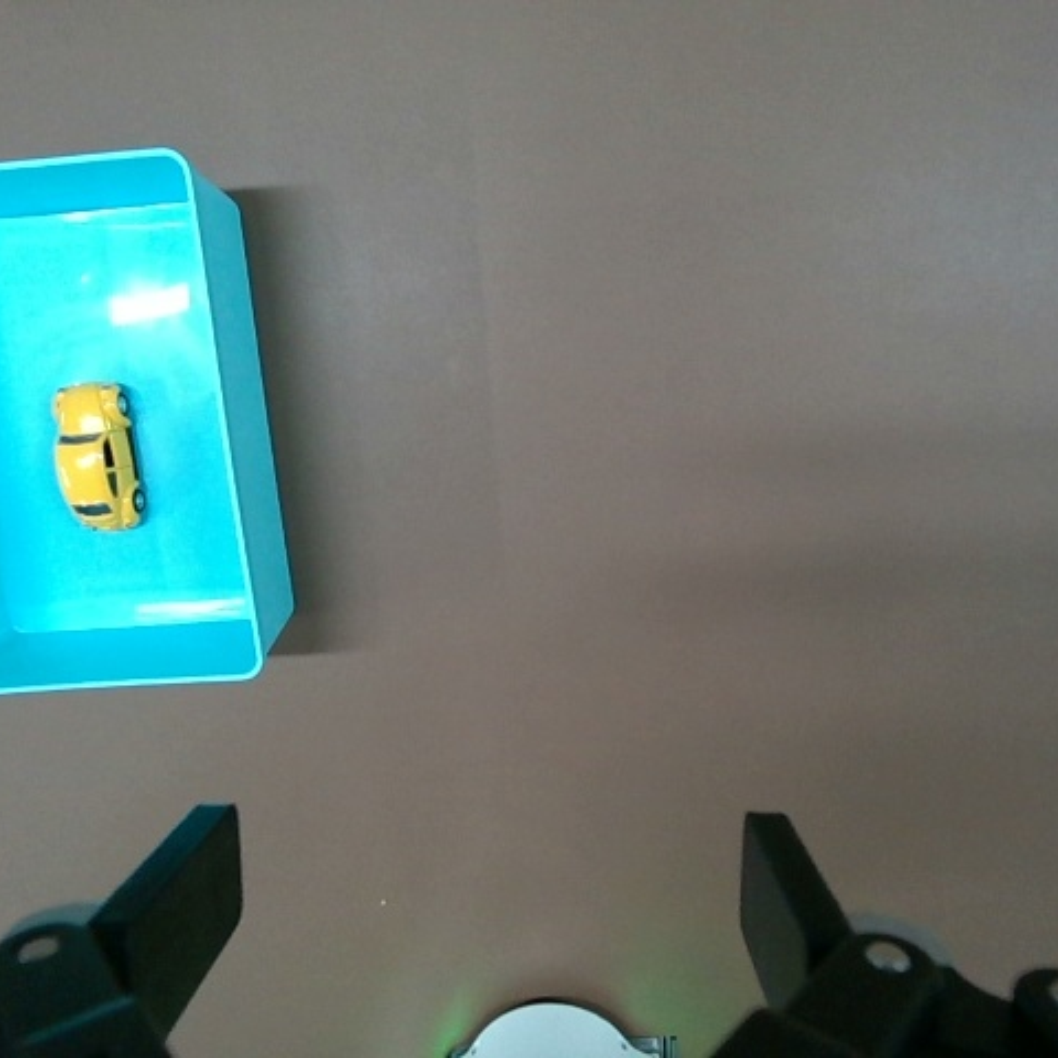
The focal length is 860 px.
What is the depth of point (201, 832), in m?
0.138
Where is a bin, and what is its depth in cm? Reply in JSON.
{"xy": [252, 441], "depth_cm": 57.2}
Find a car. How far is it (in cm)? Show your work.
Pixel: (98, 455)
Opposite edges: (85, 383), (104, 530)
Span in pixels = √((104 − 85)² + (530 − 383)²) = 148 px
Physical span ≈ 10.3 cm
Distance = focal length × physical span / span in pixels = 860 × 10.3 / 148 = 59.9 cm
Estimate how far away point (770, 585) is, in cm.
63.1
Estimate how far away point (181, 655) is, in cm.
58.3
